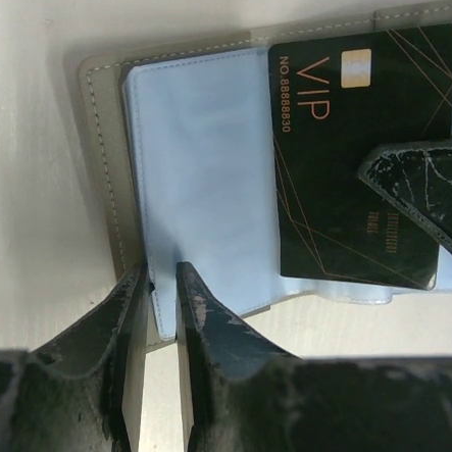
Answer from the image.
- Suppose a robot labels objects in order along a horizontal pass, and the wallet gets a later label than the dark credit card seen at column 361, row 87. Did it start at the right or left?
= right
- Which side of the dark credit card seen at column 361, row 87, right or left in the camera view, faces away from the wallet?
= right
